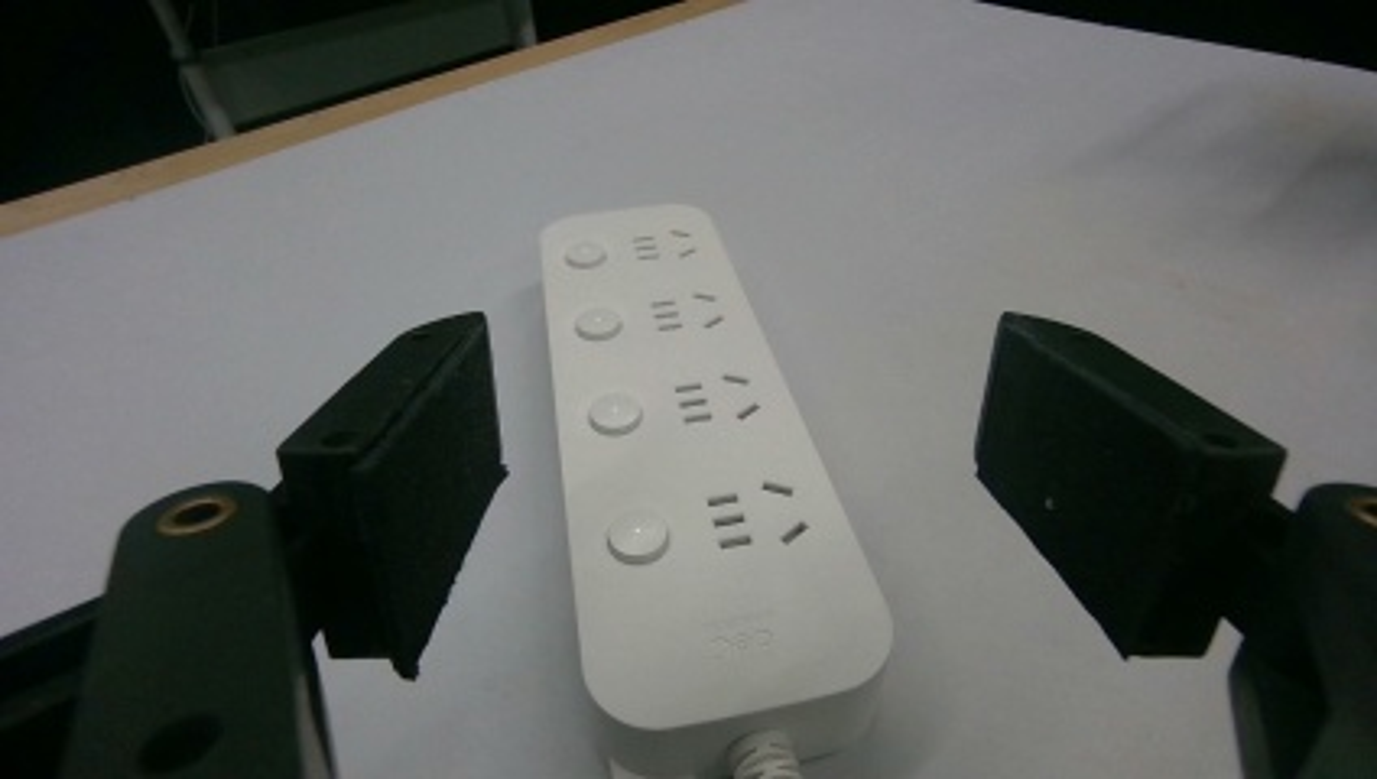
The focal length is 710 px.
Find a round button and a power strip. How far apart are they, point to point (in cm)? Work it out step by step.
Round button: pixel (638, 533), depth ≈ 17.2 cm
Power strip: pixel (729, 602), depth ≈ 16.0 cm
Offset across the image ≈ 2.5 cm
Depth offset = 17.2 - 16.0 = 1.2 cm
Straight-line distance = sqrt(offset across the image^2 + depth offset^2) = sqrt(2.5^2 + 1.2^2) = 2.8 cm
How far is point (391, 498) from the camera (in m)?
0.076
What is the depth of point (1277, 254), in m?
0.303
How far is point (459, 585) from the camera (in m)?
0.196
